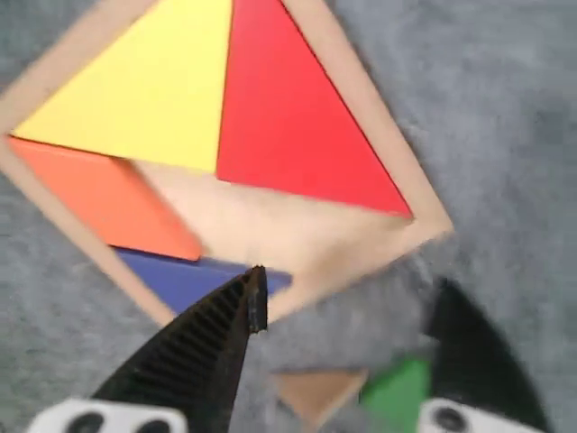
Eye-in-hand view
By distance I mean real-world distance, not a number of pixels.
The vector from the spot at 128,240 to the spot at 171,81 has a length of 6.5 cm.
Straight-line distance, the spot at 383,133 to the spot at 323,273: 6.4 cm.
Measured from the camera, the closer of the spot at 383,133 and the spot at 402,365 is the spot at 383,133.
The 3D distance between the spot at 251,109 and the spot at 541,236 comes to 11.9 cm.
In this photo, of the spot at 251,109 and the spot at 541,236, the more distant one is the spot at 541,236.
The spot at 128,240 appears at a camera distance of 15.9 cm.
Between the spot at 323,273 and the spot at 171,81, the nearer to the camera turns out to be the spot at 171,81.
